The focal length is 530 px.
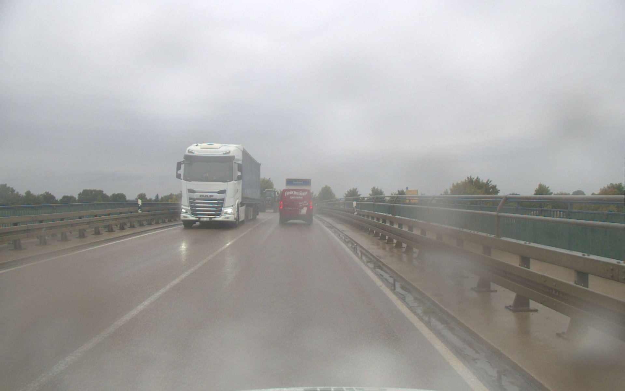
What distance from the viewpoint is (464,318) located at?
6319mm

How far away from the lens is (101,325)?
5.96 meters

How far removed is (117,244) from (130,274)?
6.44 metres

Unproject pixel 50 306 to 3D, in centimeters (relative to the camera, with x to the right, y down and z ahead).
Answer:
(-355, 145, 699)

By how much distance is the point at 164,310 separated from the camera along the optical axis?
22.2ft

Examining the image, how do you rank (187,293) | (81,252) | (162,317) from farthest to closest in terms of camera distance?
(81,252)
(187,293)
(162,317)

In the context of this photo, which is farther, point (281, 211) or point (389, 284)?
point (281, 211)

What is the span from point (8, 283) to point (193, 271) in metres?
3.09

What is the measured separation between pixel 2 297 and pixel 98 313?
6.13 feet

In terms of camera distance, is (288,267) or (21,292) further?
(288,267)

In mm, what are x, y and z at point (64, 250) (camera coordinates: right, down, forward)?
(-6666, 1461, 13864)

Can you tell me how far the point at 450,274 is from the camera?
30.6 feet

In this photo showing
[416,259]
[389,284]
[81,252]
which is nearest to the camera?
[389,284]

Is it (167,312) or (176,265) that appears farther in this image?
(176,265)

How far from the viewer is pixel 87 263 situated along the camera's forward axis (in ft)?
36.3

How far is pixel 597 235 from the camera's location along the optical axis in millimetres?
9513

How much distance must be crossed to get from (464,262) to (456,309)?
1559 mm

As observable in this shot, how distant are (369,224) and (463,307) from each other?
12.1m

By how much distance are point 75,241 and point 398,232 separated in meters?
9.44

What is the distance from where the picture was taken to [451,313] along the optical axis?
6626 millimetres

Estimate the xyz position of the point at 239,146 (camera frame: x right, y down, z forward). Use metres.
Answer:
(-3.96, -2.23, 26.66)

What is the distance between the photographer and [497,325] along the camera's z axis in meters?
5.82

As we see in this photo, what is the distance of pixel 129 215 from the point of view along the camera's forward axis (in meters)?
21.2
